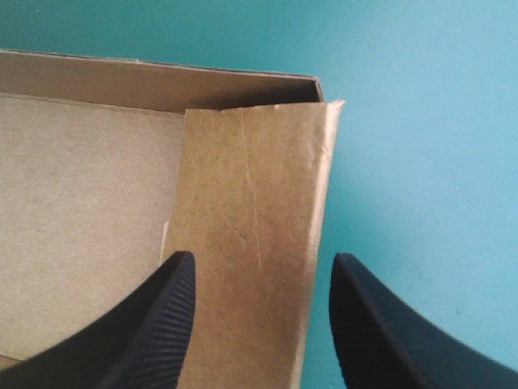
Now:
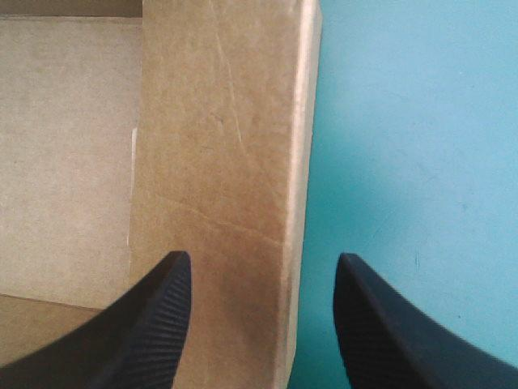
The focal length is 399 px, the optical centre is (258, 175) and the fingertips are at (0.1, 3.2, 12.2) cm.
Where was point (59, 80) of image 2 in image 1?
[88, 160]
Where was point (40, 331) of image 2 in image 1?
out of view
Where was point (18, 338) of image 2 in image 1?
out of view
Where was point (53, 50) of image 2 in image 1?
[86, 132]
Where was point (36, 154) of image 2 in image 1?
[58, 226]
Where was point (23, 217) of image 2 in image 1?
[39, 284]
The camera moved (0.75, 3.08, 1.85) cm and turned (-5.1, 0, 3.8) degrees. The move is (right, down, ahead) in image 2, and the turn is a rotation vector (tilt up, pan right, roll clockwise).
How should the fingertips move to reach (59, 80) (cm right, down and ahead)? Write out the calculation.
In image 1: (88, 160)
Lens distortion: small
Without the rotation = (88, 160) rotated by (5.1, 0, -3.8) degrees = (85, 136)
Shift in y = 136 − 80 = 56 px
Pixels from centre = 136 − 175 = -39 px
Depth = (focal length × move down − pixels from centre × move ahead) ÷ shift = (399 × 3.08 − (-39) × 1.85) ÷ 56 = (1228.92 − (-72.15)) ÷ 56 = 1301.07 ÷ 56 = 23.2 cm
Right of the camera ≈ -11.4 cm
Down from the camera ≈ -5.5 cm
Offset = (right, down, depth) − fingertips = (-11.4, -5.5, 23.2) − (0.1, 3.2, 12.2) = (-11.5, -8.7, 11.0) cm
Between the fingers? no
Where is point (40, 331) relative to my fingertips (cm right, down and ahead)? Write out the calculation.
In image 1: out of view, so can't triangulate
Depth ≈ 22.5 cm
Right of the camera ≈ -12.1 cm
Down from the camera ≈ 8.7 cm
Offset = (right, down, depth) − fingertips = (-12.1, 8.7, 22.5) − (0.1, 3.2, 12.2) = (-12.2, 5.5, 10.3) cm
Between the fingers? no
